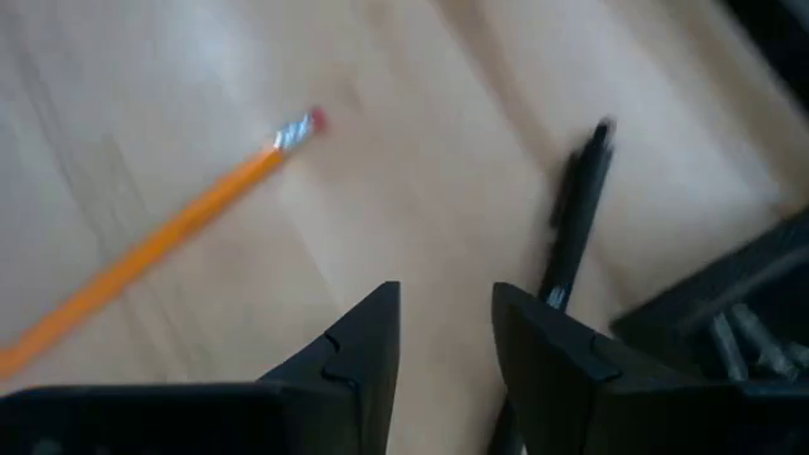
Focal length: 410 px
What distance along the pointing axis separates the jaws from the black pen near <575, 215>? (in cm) 3.7 centimeters
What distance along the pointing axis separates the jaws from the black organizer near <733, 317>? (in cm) 1.9 centimeters
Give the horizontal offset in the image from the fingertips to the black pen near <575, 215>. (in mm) 45 millimeters to the right
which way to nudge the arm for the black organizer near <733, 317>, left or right right
